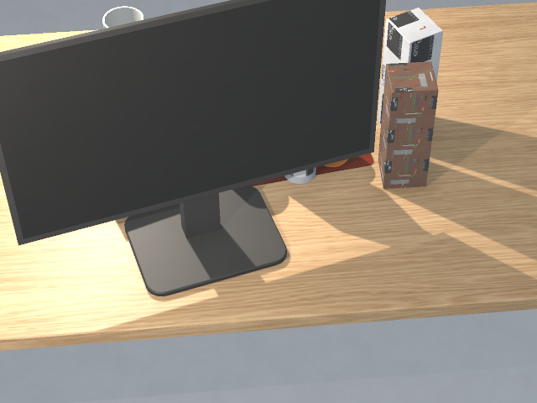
camera range to the box located at [407, 124] ... 1.77 m
the monitor located at [187, 128] range from camera ... 1.62 m
Euclidean the surface at [213, 286]–the box located at [407, 124] ... 0.38 m
the surface at [216, 187] depth estimate ... 1.72 m
estimated depth of the surface at [205, 98] ... 1.59 m
camera-to-surface at [261, 158] distance ... 1.71 m
